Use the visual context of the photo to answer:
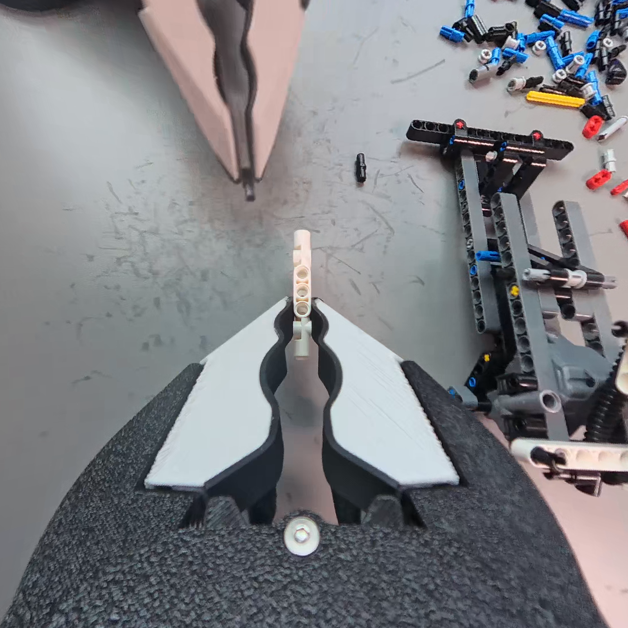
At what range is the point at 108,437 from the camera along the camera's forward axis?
5.53 inches

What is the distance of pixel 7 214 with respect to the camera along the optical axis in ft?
0.53

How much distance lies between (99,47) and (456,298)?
25.4cm

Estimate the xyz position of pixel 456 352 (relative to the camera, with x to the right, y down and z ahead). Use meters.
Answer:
(0.078, 0.022, 0.174)

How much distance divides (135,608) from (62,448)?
0.437ft

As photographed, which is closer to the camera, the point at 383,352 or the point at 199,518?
the point at 199,518

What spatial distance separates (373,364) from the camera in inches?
3.74

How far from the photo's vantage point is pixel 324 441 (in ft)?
0.24

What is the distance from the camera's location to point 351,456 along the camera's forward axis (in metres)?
0.07

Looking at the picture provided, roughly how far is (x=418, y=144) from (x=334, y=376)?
175mm

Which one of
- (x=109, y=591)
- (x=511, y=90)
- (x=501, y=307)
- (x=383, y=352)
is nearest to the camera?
(x=109, y=591)

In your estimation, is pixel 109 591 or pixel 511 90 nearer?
pixel 109 591

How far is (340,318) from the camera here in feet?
0.39

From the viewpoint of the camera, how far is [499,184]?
7.11 inches

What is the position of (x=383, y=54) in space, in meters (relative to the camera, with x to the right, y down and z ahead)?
(0.046, -0.168, 0.219)

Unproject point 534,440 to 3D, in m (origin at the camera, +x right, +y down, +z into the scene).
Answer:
(0.076, 0.044, 0.108)

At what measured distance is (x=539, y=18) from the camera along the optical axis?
0.24m

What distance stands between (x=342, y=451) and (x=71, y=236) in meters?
0.18

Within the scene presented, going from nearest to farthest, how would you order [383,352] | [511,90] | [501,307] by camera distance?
1. [383,352]
2. [501,307]
3. [511,90]

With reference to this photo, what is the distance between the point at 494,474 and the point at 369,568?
35mm

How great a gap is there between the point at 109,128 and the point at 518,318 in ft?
0.76

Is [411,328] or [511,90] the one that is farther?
[511,90]

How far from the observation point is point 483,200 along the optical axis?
0.617ft
